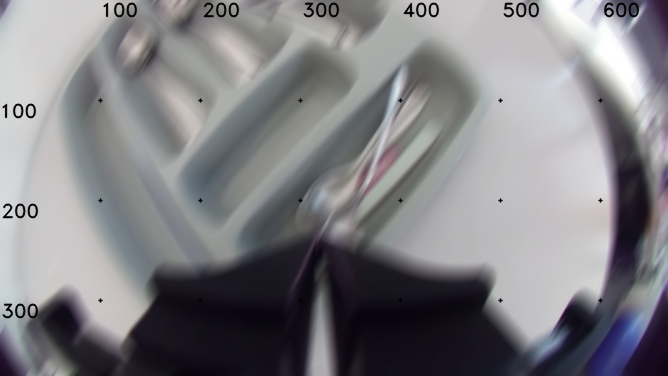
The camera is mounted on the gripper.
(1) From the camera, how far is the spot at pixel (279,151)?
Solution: approx. 15.9 cm
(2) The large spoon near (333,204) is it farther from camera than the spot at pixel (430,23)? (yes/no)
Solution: no
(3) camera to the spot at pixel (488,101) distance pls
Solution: approx. 13.5 cm
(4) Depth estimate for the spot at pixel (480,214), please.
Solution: approx. 15.5 cm
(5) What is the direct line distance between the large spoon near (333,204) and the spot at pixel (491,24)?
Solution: approx. 27.3 cm
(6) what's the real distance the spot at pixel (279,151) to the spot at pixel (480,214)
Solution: approx. 15.9 cm
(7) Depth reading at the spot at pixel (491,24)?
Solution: approx. 18.2 cm
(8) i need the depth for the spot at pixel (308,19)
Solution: approx. 17.5 cm
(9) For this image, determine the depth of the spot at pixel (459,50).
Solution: approx. 17.6 cm
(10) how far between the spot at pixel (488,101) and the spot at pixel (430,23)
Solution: approx. 10.8 cm
